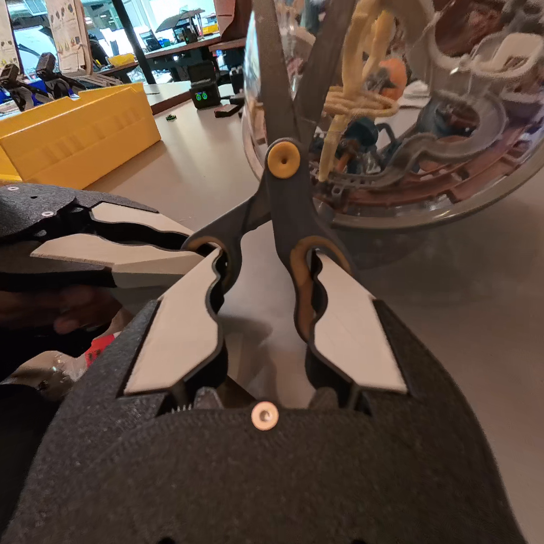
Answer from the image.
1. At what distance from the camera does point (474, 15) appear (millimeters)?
76 millimeters
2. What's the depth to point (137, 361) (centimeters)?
6.8 centimeters
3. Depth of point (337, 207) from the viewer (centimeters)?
12.9 centimeters
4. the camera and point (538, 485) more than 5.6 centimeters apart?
Yes
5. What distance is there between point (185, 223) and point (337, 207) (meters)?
0.215 meters
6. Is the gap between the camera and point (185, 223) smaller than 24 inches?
Yes
